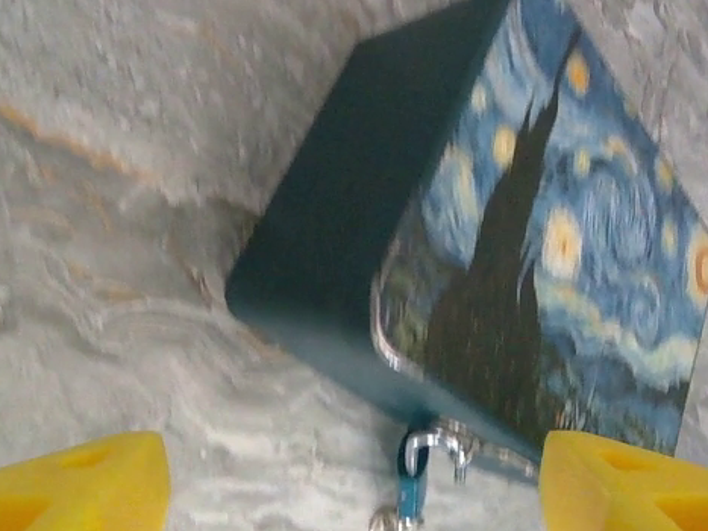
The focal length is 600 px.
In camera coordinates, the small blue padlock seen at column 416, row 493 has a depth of 0.225 metres.
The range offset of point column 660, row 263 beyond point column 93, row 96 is 0.064 metres.
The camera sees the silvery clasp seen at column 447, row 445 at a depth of 0.204 metres.
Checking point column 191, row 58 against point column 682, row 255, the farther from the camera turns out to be point column 682, row 255.
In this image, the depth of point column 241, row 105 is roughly 0.195 metres.
